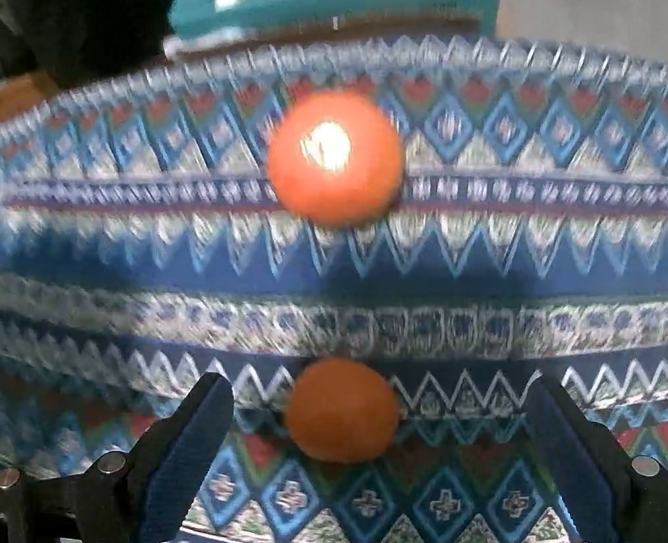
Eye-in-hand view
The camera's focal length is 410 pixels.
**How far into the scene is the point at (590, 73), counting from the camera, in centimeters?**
Roughly 20.8cm.

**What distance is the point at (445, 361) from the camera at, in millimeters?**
192mm from the camera.

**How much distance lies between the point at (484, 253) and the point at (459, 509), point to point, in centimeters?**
roughly 13.1cm

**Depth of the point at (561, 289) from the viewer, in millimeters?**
I'd say 190mm.

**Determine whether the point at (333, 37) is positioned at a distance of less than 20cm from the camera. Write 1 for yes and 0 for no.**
0

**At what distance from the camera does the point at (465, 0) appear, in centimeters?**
That's 33.2cm.

